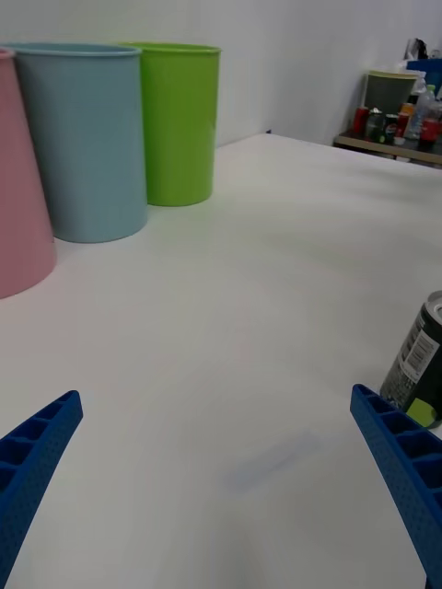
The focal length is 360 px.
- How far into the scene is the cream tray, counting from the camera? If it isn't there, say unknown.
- unknown
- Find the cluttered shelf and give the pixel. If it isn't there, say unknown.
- [396, 119]
